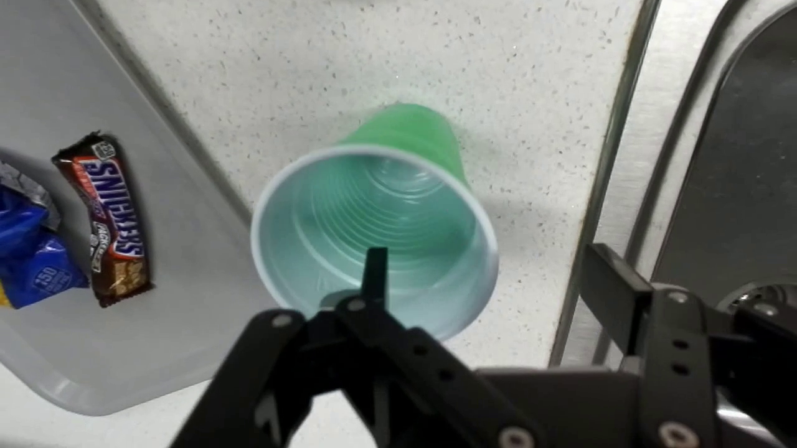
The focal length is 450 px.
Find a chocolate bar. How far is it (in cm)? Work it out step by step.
Position in the image: (115, 220)
Opposite edges: (80, 140), (130, 296)
Apparent size = sqrt((130 - 80)^2 + (296 - 140)^2) = 164 px
True size ≈ 11.6 cm
Distance from the camera = focal length * true size / apparent size = 450 * 11.6 / 164 = 31.8 cm
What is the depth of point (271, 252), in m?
0.18
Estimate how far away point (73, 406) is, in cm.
42.3
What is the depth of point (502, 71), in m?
0.24
